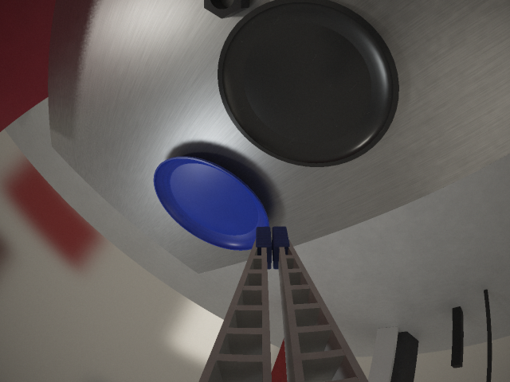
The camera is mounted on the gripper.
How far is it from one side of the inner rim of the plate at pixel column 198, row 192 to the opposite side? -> 7.1 in
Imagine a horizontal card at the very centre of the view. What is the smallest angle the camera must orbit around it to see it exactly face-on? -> 49°
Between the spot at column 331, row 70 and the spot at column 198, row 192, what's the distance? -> 9.6 in
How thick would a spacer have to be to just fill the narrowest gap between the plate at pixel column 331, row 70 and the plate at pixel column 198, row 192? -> 1.9 in
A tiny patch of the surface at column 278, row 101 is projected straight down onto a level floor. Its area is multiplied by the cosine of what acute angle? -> 0°
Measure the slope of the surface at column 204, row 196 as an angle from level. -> 0°
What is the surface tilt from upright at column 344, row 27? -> 70°
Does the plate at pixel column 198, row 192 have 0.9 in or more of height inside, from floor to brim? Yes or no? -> no
